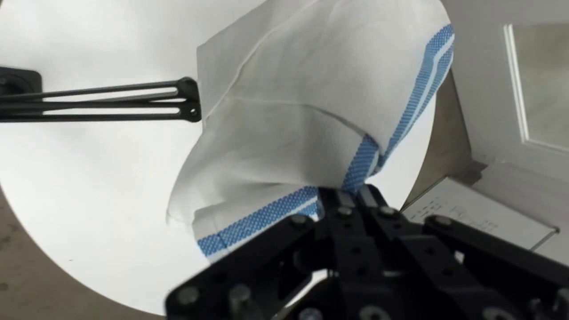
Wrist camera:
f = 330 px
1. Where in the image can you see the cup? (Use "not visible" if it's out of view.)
not visible
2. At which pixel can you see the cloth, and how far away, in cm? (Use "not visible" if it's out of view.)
column 284, row 111, 17.0 cm
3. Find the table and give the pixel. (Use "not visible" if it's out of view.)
column 89, row 178
